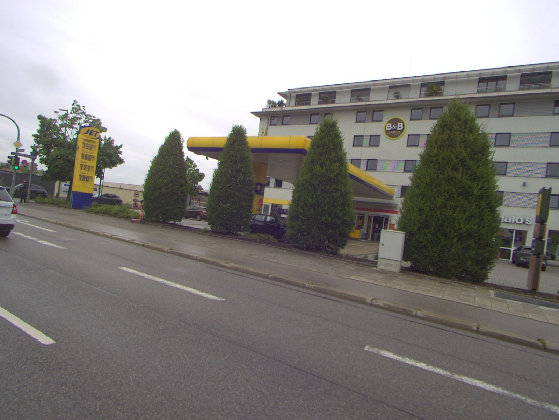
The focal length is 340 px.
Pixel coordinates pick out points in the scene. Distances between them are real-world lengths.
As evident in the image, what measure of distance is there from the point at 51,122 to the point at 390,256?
26958 millimetres

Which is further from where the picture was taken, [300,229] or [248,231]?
[248,231]

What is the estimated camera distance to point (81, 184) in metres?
24.5

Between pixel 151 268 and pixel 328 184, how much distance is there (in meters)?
8.50

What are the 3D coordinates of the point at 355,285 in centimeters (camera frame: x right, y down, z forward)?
(204, 195, 934)

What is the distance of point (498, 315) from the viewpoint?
7926 mm

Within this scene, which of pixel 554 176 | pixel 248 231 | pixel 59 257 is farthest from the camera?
pixel 554 176

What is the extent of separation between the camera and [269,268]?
33.3 ft

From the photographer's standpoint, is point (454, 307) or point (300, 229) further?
point (300, 229)

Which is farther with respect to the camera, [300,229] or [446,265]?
[300,229]

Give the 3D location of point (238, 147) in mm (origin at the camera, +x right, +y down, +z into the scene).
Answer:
(-2113, -3004, 17412)

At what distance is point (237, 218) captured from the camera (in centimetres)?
1707

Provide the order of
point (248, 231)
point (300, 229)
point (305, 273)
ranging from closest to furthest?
point (305, 273) → point (300, 229) → point (248, 231)

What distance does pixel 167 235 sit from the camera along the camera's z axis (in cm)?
1518

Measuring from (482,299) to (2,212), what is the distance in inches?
484

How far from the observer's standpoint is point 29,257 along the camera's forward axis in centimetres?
717

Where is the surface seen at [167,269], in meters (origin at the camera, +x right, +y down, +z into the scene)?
(-2.75, 1.40, 8.27)

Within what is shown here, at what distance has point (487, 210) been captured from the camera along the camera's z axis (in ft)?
38.1

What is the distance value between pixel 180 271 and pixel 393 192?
3085 centimetres

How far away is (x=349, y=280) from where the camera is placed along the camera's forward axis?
9.75m

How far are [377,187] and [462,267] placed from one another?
64.4 ft

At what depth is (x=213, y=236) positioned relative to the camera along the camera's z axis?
16482 millimetres

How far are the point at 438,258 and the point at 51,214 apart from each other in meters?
19.0
